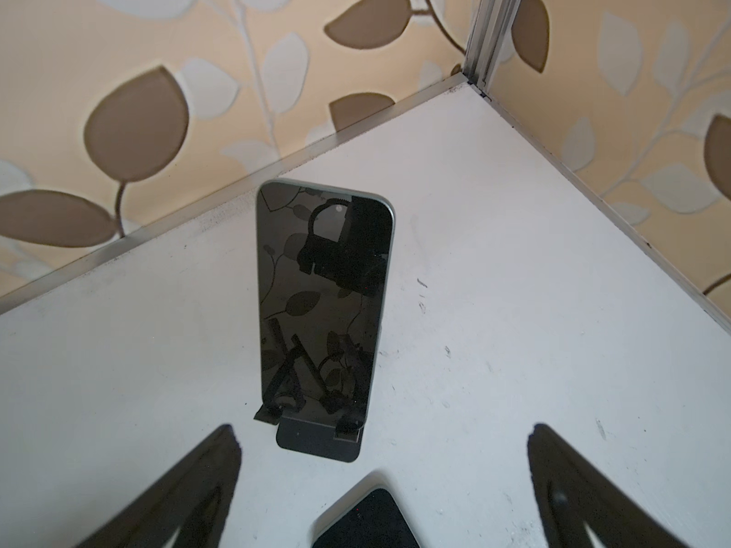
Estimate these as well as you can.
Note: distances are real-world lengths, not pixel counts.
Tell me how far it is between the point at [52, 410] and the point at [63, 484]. Around 5.8 centimeters.
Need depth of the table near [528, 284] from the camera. Roughly 30.9 centimeters from the viewpoint.
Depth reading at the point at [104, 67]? 24.7 centimeters from the camera.
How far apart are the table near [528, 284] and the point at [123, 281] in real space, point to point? It comes to 41.3 centimeters.
